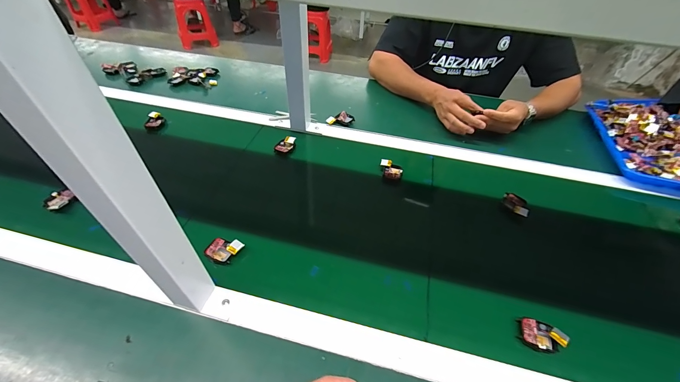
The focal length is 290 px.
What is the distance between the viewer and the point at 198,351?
0.35 m

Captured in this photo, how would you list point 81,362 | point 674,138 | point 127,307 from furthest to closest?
point 674,138 > point 127,307 > point 81,362

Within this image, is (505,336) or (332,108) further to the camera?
(332,108)

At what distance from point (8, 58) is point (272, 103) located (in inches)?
25.70

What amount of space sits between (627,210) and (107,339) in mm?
901

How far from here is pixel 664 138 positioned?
2.224 ft

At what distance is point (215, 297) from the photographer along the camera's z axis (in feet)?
1.30

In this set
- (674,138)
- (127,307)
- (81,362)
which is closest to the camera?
(81,362)

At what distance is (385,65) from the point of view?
816mm

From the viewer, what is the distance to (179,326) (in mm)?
370

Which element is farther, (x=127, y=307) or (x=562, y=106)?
(x=562, y=106)

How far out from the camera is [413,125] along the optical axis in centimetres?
73.6

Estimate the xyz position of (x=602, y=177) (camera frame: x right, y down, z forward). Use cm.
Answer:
(55.6, -2.9, 60.8)

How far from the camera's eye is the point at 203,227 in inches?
19.92

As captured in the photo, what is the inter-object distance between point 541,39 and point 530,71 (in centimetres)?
10.7

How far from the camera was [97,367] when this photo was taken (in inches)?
13.27

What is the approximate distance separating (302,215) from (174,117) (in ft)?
1.40

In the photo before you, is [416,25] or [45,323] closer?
[45,323]

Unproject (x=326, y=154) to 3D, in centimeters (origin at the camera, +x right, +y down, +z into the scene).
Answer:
(-3.2, -8.5, 67.6)

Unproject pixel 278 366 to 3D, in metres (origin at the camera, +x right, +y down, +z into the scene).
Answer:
(-0.074, 0.212, 0.346)

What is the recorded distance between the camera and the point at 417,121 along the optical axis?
74.7 centimetres

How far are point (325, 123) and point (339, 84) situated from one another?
213 mm

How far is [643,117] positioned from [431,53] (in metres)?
0.55
